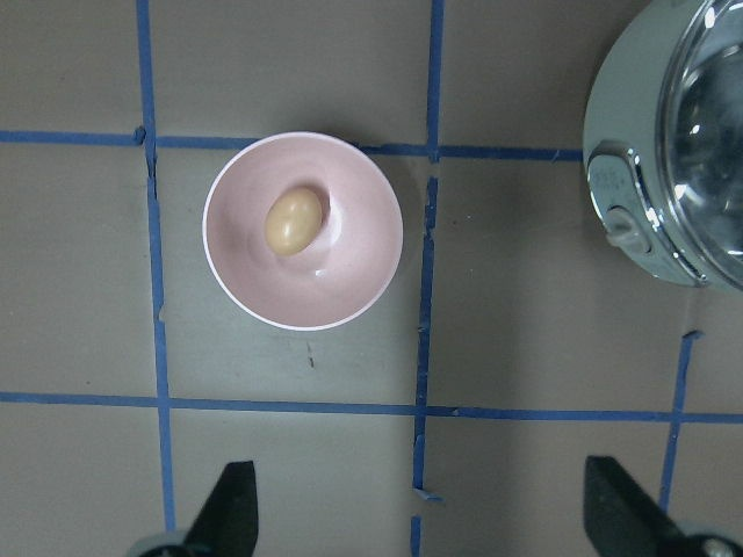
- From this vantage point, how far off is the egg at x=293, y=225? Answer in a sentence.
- In camera coordinates, the egg at x=293, y=225 has a depth of 43 centimeters.
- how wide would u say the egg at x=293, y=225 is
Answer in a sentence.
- Measured across, the egg at x=293, y=225 comes to 6 centimeters.
